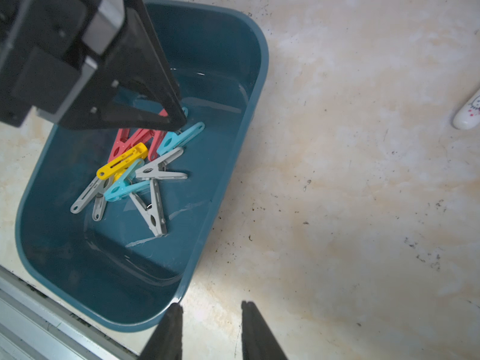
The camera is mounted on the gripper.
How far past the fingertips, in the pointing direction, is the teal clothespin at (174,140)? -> Roughly 15.1 cm.
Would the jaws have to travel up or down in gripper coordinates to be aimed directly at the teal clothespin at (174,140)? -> Up.
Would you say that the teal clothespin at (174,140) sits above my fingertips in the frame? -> Yes.
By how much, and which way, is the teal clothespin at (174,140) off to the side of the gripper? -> 4.4 cm left.
